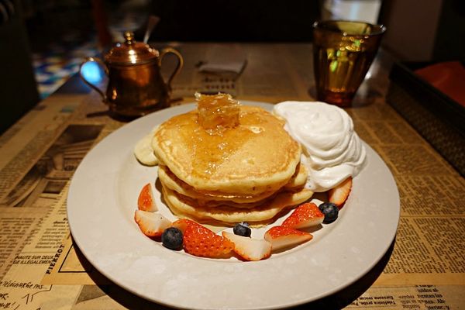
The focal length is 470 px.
Tell me if the copper teapot is farther away than the top pancake at pixel (x=229, y=153). (Y/N) Y
i need the depth for the teapot lid 49.0 cm
Quick one: depth of the golden brown pancake at pixel (x=234, y=213)? 37.5 cm
Which object, the sliced strawberry at pixel (x=249, y=246) or the drinking glass, has more distance to the camera? The drinking glass
